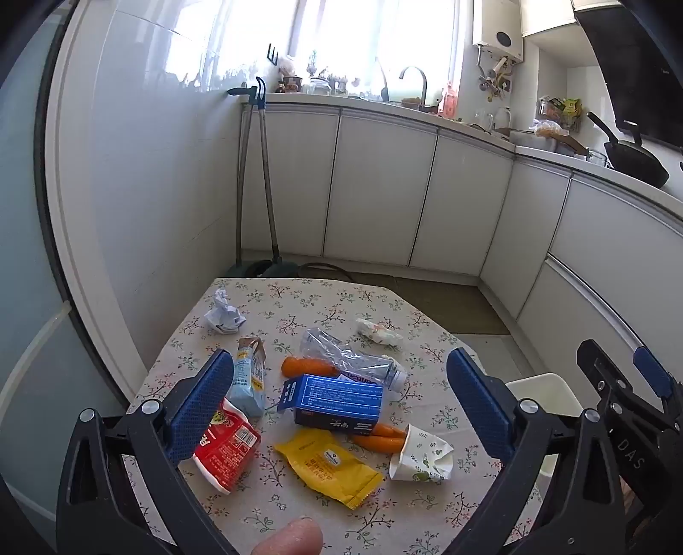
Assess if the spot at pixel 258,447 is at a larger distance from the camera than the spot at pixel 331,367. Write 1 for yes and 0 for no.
0
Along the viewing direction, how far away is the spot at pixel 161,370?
around 34.0 cm
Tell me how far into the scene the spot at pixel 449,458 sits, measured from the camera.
around 26.4 cm
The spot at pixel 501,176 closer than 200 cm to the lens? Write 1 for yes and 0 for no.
1
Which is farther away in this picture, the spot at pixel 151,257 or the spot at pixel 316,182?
the spot at pixel 316,182
